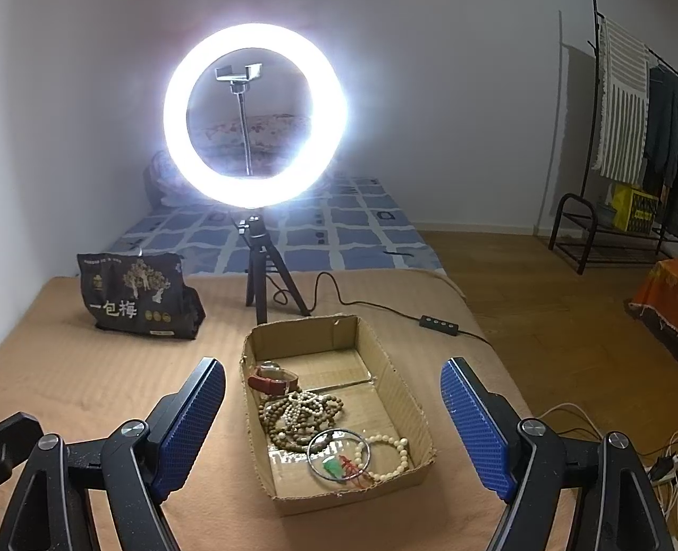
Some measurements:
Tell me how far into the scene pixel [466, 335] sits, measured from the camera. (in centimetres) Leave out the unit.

54.1

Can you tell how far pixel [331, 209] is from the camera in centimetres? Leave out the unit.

116.4

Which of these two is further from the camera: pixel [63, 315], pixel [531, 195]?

pixel [531, 195]

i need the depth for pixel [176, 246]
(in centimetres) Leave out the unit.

85.7

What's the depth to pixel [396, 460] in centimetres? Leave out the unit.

32.2

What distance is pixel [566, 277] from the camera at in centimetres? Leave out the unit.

142.0

